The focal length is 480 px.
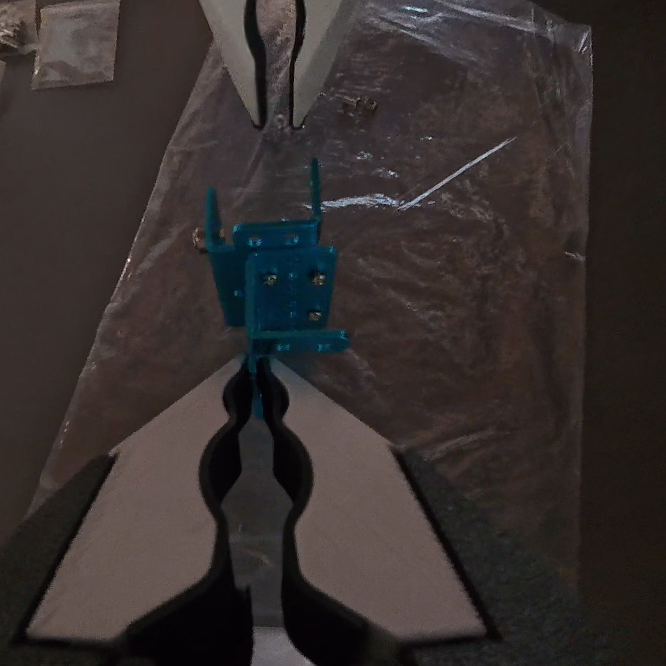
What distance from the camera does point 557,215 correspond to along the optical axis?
8.53 inches

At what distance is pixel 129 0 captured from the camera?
26.2 centimetres

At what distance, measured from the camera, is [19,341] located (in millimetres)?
169

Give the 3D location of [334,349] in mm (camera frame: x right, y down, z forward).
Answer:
(-1, 6, 138)

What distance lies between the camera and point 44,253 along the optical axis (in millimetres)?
189

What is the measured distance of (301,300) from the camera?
14.5 cm

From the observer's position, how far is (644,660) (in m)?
0.141

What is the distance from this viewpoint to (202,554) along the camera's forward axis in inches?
2.66

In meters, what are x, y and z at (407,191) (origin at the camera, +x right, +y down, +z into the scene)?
(0.027, -0.056, 0.217)

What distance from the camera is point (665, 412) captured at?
18.0 centimetres

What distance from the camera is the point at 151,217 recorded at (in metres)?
0.201

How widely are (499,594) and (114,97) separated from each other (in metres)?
0.254

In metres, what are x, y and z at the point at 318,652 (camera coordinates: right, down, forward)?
(-0.003, 0.050, 0.069)
